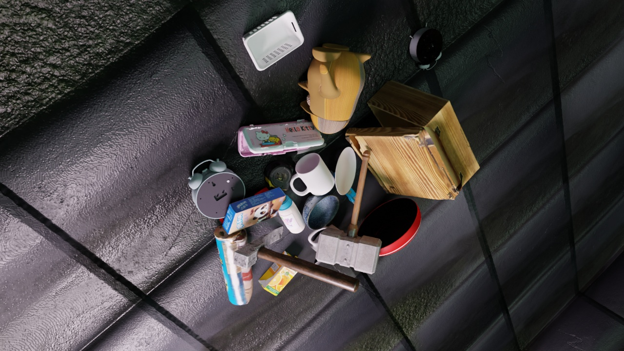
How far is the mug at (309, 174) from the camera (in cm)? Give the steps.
Edges: (290, 182), (334, 182)
Physical span across the view: about 11.9 cm
Apparent span = 334 - 290 = 44 px
Focal length: about 450 px
Distance from the camera = focal length * physical span / apparent span = 450 * 11.9 / 44 = 121.7 cm
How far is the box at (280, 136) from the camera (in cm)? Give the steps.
Edges: (237, 142), (321, 134)
Physical span across the view: about 20.3 cm
Apparent span = sqrt((321 - 237)^2 + (142 - 134)^2) = 84 px
Distance from the camera = focal length * physical span / apparent span = 450 * 20.3 / 84 = 108.8 cm
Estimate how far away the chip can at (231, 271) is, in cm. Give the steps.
Edges: (221, 226), (239, 305)
Physical span across the view: about 21.4 cm
Apparent span = sqrt((239 - 221)^2 + (305 - 226)^2) = 81 px
Distance from the camera = focal length * physical span / apparent span = 450 * 21.4 / 81 = 118.9 cm
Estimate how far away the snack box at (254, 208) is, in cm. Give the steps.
Edges: (223, 222), (286, 196)
Physical span across the view: about 17.0 cm
Apparent span = sqrt((286 - 223)^2 + (222 - 196)^2) = 68 px
Distance from the camera = focal length * physical span / apparent span = 450 * 17.0 / 68 = 112.5 cm
